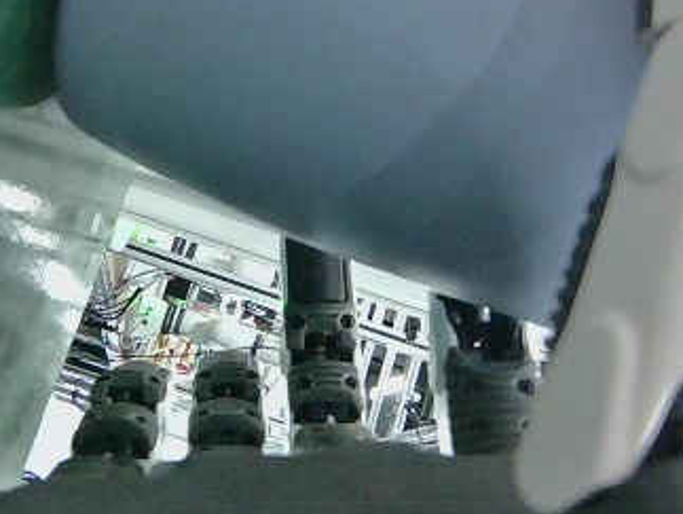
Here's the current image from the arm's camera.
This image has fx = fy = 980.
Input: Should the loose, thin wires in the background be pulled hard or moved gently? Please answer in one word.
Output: Gently
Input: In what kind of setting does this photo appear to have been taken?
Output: A robotics workshop or laboratory
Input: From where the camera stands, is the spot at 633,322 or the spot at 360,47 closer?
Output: the spot at 633,322
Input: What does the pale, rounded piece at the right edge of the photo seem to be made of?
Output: Smooth, hard plastic
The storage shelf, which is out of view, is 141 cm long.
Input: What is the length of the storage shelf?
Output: 141 cm
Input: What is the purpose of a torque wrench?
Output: A torque wrench is used to tighten a fastener to a specified torque.
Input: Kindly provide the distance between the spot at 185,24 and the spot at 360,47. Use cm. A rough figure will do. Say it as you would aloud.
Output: two centimetres
